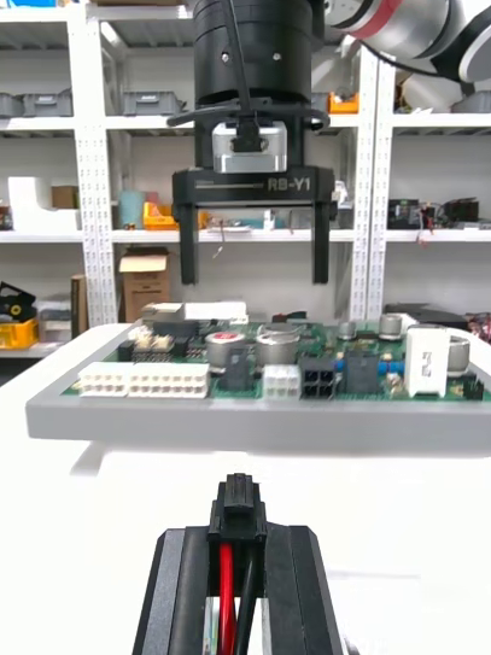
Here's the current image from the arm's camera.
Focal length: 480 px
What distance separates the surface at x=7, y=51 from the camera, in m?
Maybe 2.749 meters.
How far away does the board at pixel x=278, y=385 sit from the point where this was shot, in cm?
The board at pixel x=278, y=385 sits about 19.2 centimeters away.
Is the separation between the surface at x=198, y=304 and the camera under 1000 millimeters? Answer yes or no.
No
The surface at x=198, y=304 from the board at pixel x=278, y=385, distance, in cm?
Around 249.9 centimeters.
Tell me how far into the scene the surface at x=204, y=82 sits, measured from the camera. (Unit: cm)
About 33.5 centimeters from the camera.
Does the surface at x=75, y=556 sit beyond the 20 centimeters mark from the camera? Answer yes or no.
Yes
